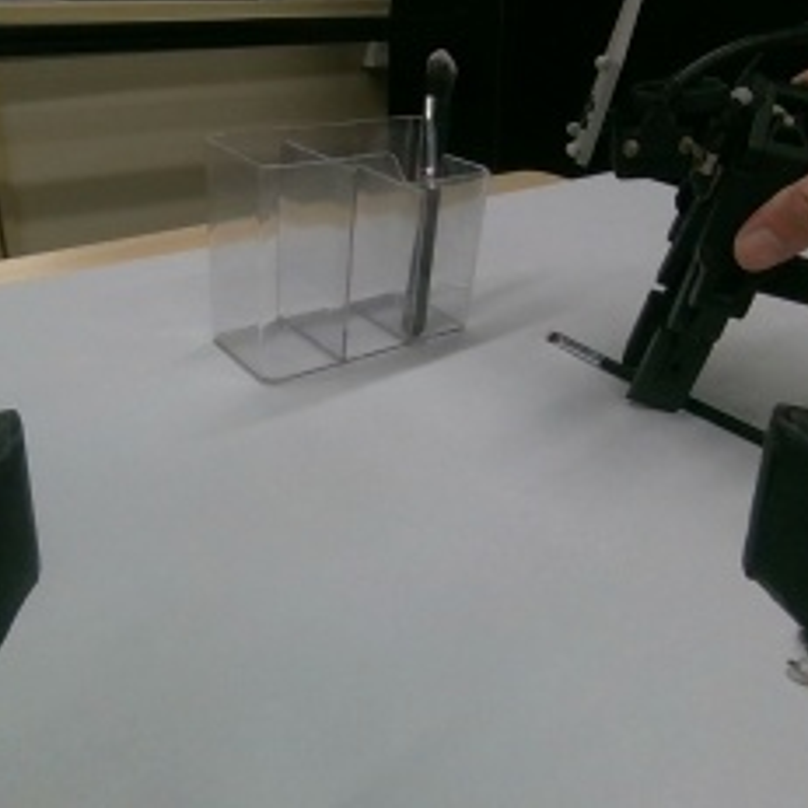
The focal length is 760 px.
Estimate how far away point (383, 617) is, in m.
0.23
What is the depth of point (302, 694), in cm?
20.6
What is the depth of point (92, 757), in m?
0.19
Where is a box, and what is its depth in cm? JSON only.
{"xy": [327, 208], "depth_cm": 32.0}
